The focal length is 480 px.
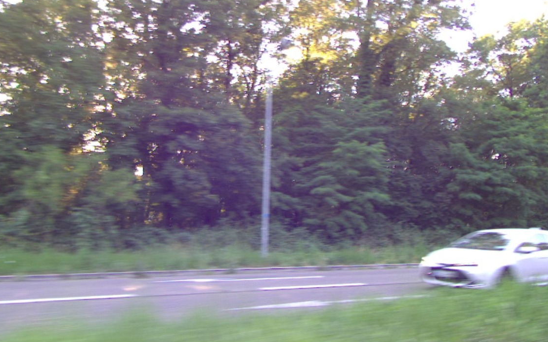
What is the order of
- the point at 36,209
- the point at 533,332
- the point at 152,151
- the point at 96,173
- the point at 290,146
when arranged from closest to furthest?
the point at 533,332, the point at 36,209, the point at 96,173, the point at 152,151, the point at 290,146

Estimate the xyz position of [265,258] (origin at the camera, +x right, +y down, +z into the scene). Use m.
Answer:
(-0.30, 2.76, 15.55)

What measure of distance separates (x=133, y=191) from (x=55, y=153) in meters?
3.06

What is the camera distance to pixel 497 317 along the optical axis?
612cm

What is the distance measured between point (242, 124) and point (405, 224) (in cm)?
1229

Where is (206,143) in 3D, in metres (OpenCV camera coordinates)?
(-3.24, -1.26, 22.79)

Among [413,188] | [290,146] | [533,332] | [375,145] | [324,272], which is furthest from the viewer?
[413,188]

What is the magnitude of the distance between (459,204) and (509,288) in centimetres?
2405

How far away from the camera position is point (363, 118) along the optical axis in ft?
85.7

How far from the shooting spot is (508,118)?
1251 inches

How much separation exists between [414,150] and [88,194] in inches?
953

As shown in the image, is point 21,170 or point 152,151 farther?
point 152,151

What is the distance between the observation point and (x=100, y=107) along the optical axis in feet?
60.9

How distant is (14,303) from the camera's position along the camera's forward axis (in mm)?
7493

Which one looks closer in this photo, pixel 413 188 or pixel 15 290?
pixel 15 290

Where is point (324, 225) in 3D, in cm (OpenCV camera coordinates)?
(246, 264, 2426)

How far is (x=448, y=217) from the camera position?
1193 inches

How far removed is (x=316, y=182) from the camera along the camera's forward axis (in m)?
25.4

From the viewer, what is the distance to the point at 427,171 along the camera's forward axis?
99.4 ft

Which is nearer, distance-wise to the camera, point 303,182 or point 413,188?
point 303,182

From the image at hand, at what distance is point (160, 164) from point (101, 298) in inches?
623

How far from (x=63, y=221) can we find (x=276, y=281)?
1001 centimetres

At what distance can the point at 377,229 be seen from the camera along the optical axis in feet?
86.9
